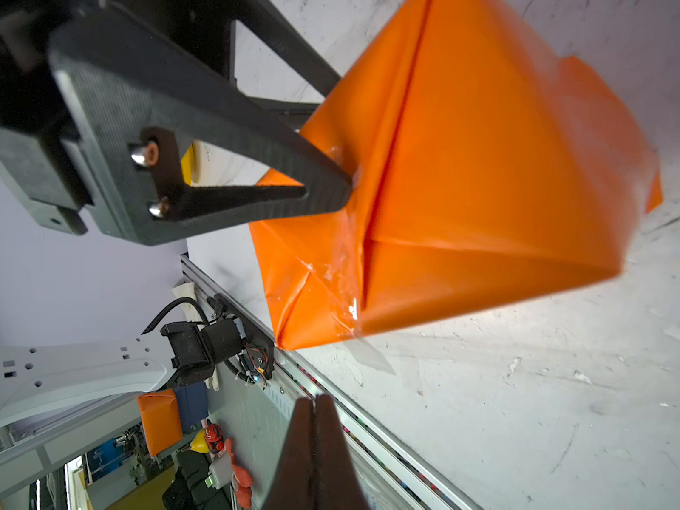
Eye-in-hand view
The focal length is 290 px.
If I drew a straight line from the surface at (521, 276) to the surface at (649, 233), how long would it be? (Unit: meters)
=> 0.136
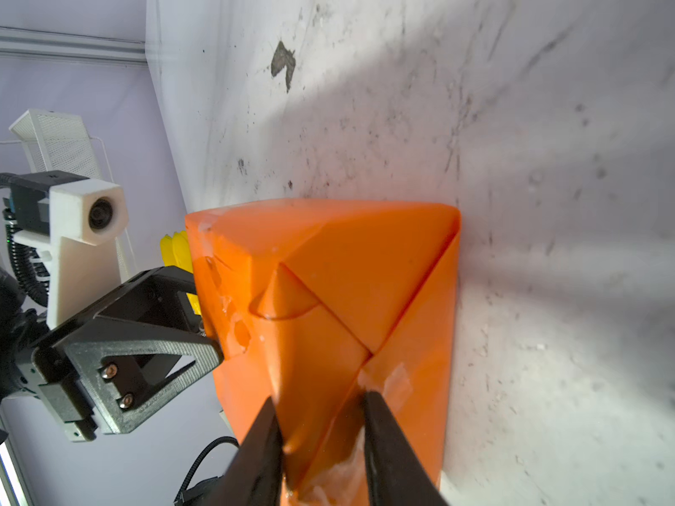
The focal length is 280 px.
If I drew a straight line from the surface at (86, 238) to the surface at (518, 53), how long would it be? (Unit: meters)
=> 0.222
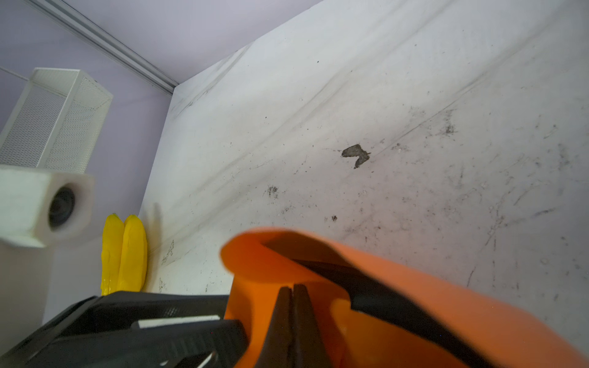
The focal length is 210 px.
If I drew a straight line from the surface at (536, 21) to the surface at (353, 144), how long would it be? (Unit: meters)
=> 0.182
